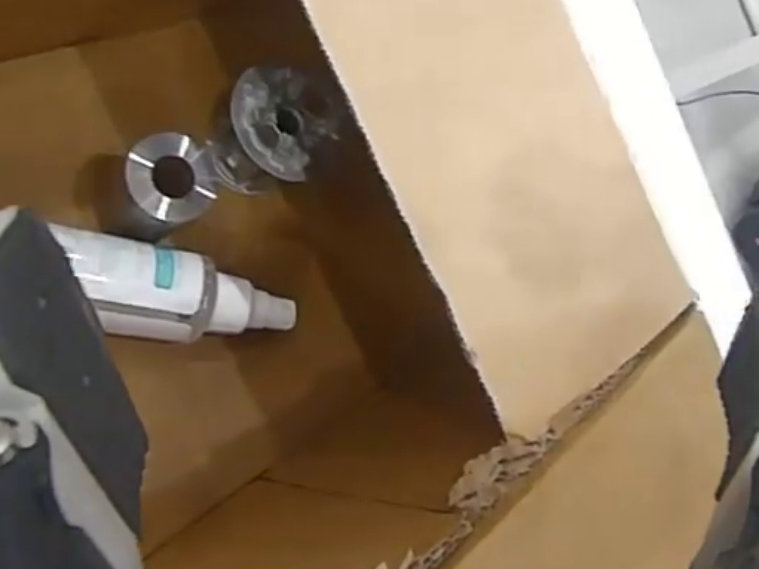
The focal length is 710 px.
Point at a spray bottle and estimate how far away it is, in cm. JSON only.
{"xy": [153, 281], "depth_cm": 28.8}
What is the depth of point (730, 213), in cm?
189.7
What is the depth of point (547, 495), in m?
0.231
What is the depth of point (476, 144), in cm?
25.9
